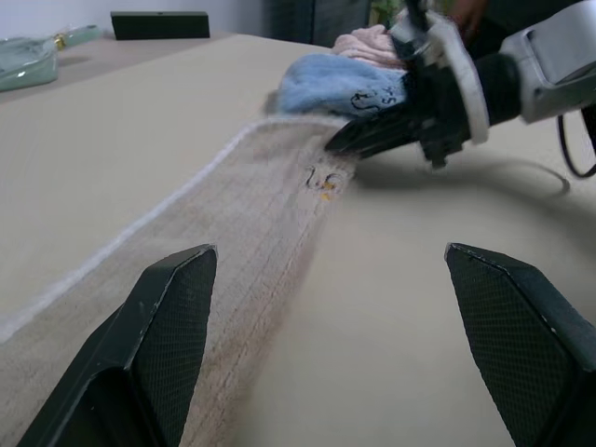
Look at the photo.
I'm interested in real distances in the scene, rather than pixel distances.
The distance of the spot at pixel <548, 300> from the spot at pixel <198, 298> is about 7 cm.
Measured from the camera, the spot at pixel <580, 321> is 6 cm away.
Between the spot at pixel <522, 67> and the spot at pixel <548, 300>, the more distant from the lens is the spot at pixel <522, 67>.
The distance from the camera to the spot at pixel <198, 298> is 9 cm.
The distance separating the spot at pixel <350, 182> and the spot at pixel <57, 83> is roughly 41 cm.
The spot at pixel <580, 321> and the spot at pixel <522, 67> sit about 22 cm from each other.
